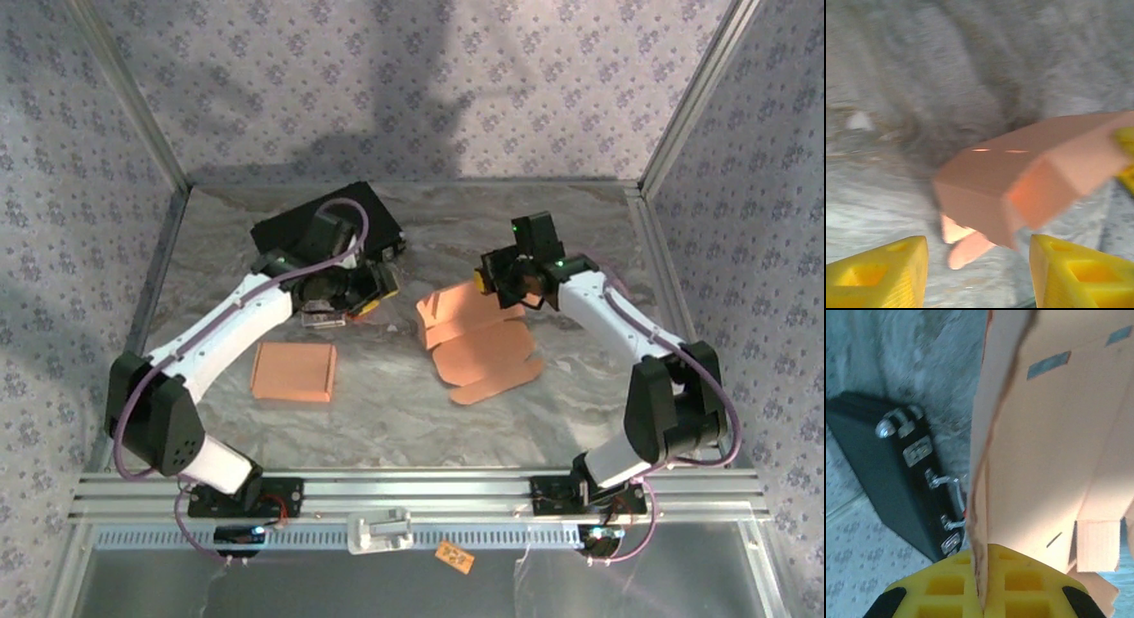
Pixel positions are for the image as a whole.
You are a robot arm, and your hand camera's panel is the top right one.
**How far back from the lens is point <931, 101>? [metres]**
Approximately 0.263m.

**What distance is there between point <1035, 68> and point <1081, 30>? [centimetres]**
Approximately 12.7cm.

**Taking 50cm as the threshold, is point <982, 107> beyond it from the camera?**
No.

